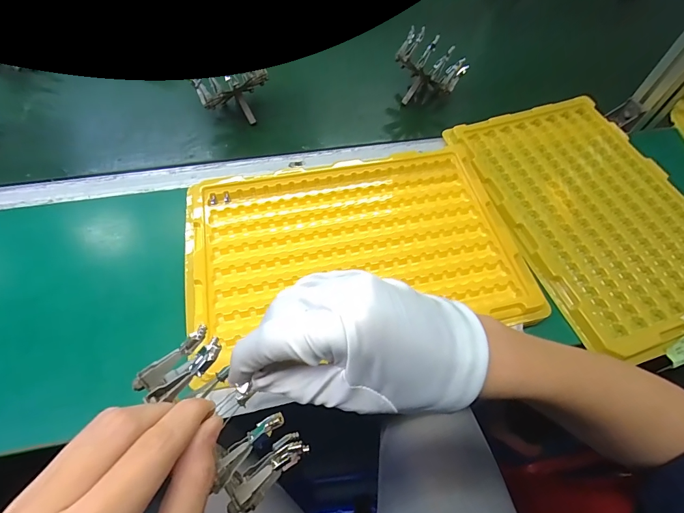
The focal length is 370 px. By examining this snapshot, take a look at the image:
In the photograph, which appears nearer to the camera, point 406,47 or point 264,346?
point 264,346

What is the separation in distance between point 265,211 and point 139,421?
12.69 inches

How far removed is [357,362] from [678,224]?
21.07 inches

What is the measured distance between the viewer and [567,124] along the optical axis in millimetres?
549

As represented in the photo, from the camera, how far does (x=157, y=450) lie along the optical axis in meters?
0.15

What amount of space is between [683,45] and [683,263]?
0.922 feet

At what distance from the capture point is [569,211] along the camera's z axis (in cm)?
47.7

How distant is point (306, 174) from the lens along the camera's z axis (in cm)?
47.0

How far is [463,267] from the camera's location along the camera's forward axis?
1.362 feet

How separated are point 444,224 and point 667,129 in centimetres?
42.7

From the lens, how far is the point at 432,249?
425 mm

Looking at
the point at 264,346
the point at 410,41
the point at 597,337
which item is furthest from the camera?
the point at 410,41

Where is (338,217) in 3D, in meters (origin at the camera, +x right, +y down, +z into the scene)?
(-0.004, -0.048, 0.453)

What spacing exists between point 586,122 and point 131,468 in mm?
672

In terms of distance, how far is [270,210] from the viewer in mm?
454

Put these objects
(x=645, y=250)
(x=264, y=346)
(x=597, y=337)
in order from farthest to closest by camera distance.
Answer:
1. (x=645, y=250)
2. (x=597, y=337)
3. (x=264, y=346)

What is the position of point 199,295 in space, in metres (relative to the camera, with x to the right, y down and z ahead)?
(-0.151, 0.042, 0.389)

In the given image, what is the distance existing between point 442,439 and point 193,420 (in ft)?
1.49

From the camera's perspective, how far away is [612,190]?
494mm

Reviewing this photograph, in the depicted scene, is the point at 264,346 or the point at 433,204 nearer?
the point at 264,346

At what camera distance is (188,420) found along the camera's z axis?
170 millimetres

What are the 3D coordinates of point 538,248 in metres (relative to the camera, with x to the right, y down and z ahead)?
(0.238, -0.010, 0.443)
